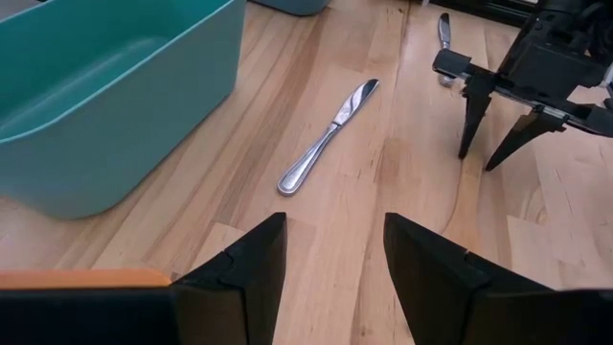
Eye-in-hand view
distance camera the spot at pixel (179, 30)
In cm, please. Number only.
37.0
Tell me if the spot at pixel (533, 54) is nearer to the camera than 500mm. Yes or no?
Yes
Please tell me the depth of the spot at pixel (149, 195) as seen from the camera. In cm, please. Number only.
27.2
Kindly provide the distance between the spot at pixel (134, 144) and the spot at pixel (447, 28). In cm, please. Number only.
51.1
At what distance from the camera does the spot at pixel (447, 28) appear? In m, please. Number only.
0.515
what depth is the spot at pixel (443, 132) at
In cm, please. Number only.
37.2
